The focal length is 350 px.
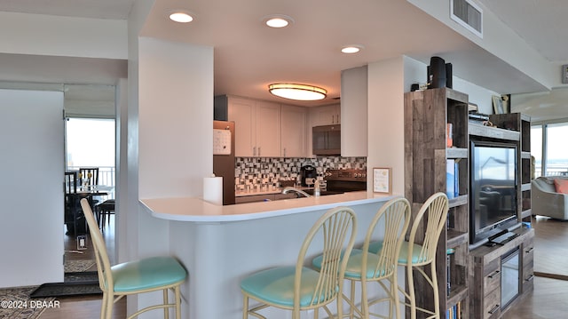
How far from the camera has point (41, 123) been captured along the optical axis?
3.89m

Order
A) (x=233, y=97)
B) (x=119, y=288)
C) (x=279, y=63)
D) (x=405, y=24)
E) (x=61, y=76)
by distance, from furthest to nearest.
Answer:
1. (x=233, y=97)
2. (x=61, y=76)
3. (x=279, y=63)
4. (x=405, y=24)
5. (x=119, y=288)

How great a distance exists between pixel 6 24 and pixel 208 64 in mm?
1517

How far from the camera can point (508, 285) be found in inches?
127

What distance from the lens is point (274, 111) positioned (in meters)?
5.00

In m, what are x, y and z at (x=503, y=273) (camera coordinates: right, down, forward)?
(1.97, 1.02, 3.13)

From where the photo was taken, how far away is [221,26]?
2100 millimetres

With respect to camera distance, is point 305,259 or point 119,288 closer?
point 119,288

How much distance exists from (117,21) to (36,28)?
0.56 m

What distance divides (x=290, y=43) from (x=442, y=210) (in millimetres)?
1499

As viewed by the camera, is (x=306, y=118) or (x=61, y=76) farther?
(x=306, y=118)

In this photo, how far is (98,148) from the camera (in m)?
4.16

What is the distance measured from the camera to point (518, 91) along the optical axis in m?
4.35

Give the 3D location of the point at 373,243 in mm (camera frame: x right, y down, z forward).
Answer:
(648, 613, 2537)

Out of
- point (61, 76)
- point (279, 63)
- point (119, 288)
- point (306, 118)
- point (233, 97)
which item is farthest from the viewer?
point (306, 118)

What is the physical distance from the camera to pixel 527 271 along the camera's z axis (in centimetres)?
359

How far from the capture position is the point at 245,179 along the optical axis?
16.6 feet

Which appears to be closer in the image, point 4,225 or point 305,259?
point 305,259

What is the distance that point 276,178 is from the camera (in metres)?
5.43

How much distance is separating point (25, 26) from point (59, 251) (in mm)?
2476

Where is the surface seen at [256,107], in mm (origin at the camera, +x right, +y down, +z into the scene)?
(-380, -712, 4750)

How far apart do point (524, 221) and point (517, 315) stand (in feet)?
4.52

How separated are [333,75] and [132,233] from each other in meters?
2.24
